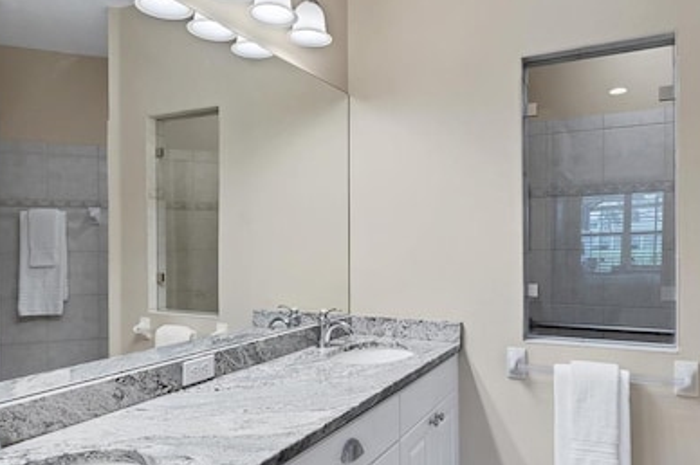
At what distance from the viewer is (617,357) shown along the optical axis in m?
1.75

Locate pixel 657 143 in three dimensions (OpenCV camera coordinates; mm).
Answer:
(1185, -343, 1801)

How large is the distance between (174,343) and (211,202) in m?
0.50

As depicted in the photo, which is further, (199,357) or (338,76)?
(338,76)

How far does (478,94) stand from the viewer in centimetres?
207

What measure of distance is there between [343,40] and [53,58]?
1365 millimetres

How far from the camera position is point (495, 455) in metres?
1.99

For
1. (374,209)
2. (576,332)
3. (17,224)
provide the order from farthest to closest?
(374,209), (576,332), (17,224)

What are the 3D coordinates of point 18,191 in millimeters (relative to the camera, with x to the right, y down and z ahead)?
(-734, -89, 1255)

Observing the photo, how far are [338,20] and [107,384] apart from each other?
1.80 metres

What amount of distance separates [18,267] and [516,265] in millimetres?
1589

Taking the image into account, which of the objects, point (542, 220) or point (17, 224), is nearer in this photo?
point (17, 224)

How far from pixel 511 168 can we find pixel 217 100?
114 cm

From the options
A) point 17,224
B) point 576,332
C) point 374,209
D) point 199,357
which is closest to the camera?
point 17,224

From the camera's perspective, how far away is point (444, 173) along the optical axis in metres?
2.14

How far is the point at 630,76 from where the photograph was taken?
1865 millimetres

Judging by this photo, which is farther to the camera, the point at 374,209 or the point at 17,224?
the point at 374,209

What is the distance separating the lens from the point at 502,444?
6.48 ft

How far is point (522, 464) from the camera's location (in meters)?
1.93

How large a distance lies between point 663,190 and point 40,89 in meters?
1.97

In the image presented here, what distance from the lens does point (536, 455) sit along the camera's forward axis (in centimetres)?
190

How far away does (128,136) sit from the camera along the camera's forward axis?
150 cm

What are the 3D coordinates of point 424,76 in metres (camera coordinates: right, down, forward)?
(0.34, -0.68, 2.20)
